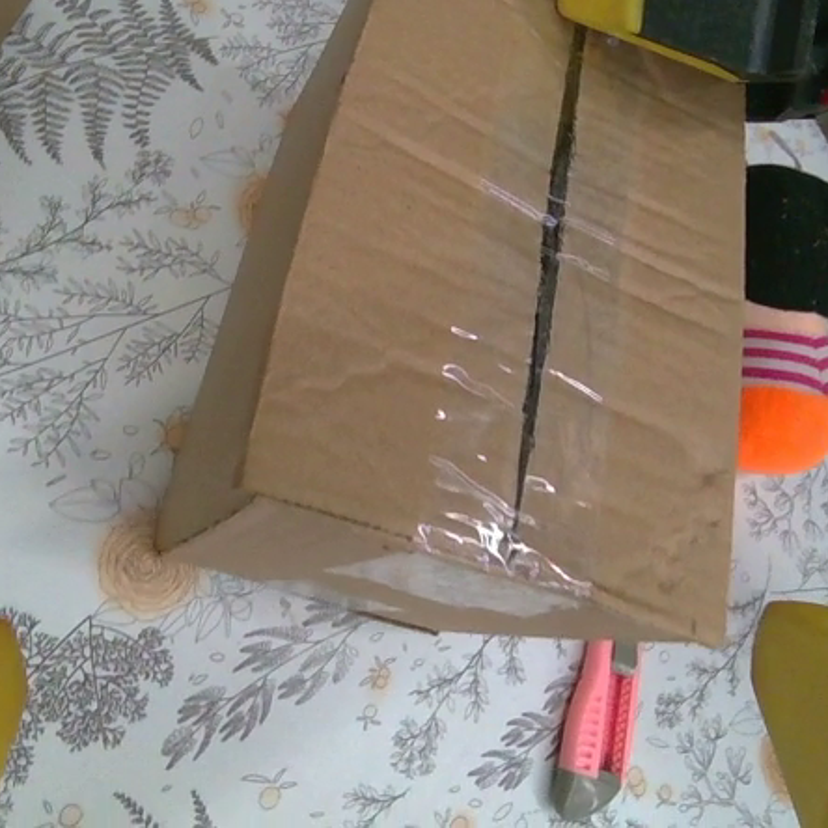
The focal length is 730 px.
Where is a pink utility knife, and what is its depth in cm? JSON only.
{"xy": [599, 717], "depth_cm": 34.0}
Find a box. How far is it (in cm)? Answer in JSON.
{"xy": [467, 413], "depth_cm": 17.4}
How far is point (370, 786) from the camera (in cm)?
30.2
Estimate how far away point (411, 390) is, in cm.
16.9
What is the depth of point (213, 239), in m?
0.340
